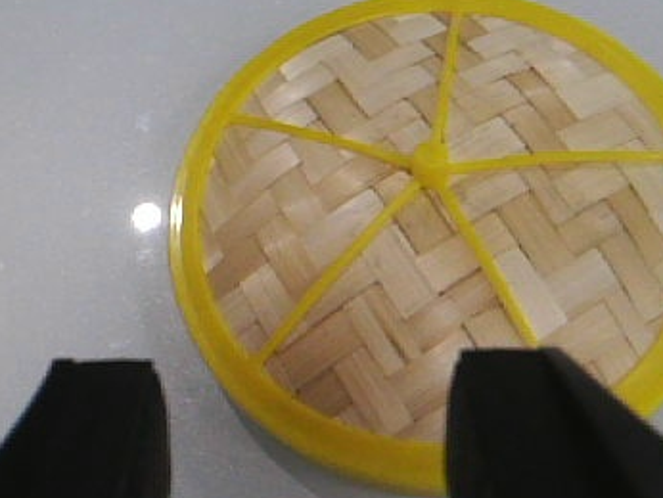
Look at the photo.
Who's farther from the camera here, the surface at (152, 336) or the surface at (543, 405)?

The surface at (152, 336)

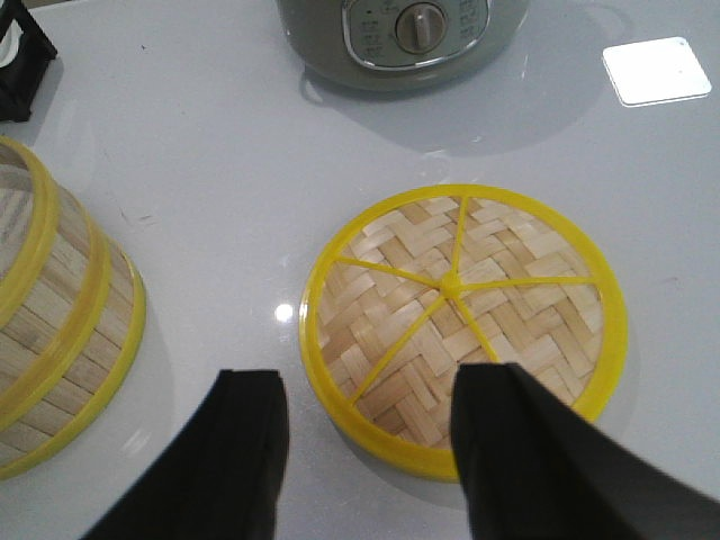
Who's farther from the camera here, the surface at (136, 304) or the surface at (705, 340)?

The surface at (136, 304)

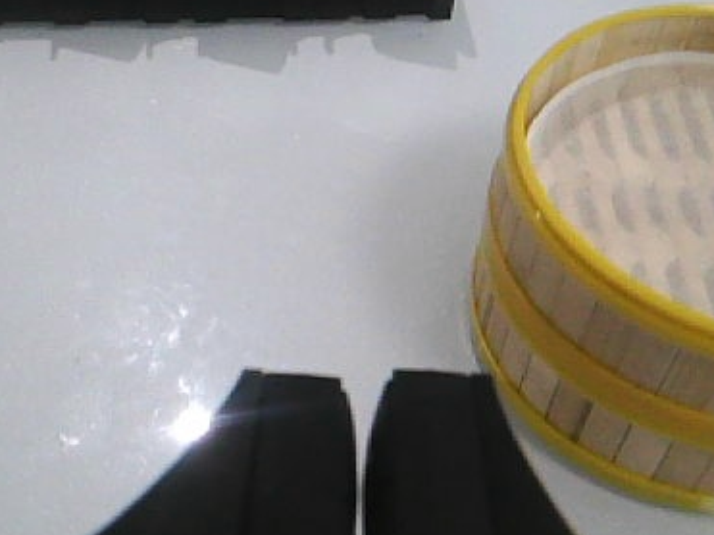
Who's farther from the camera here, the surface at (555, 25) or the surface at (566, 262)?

The surface at (555, 25)

